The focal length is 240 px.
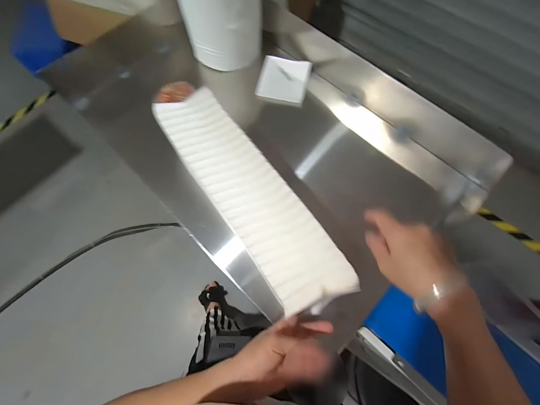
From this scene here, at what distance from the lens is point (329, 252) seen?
14.35 inches

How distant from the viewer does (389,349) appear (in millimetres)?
428

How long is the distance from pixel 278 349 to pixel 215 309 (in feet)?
3.023

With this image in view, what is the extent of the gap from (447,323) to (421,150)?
43.4 centimetres

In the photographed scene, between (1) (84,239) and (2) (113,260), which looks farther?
(1) (84,239)

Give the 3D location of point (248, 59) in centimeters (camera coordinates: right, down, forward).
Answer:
(-5.6, -36.2, 61.9)

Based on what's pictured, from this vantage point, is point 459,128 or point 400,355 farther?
point 459,128

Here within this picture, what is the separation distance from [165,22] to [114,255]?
4.603 feet

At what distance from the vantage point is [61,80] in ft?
1.835

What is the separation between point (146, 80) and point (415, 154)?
0.731 metres

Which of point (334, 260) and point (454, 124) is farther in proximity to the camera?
point (454, 124)

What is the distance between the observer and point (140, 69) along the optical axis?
25.95 inches

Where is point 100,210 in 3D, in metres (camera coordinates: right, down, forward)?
(-1.301, 0.064, 1.881)

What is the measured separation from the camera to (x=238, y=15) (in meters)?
0.526

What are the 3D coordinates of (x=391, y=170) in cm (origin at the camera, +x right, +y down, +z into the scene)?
(28.9, -7.7, 58.3)

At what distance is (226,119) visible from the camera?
0.450 metres

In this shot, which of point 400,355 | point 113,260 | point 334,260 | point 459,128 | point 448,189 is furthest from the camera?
point 113,260

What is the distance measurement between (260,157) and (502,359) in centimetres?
38.0

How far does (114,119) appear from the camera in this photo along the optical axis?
26.43 inches

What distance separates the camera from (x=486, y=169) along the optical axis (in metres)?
0.488

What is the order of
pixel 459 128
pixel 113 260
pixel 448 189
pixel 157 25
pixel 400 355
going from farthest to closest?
1. pixel 113 260
2. pixel 157 25
3. pixel 448 189
4. pixel 459 128
5. pixel 400 355

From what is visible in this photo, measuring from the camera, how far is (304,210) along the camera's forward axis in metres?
0.388

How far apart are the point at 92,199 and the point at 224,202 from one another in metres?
1.910
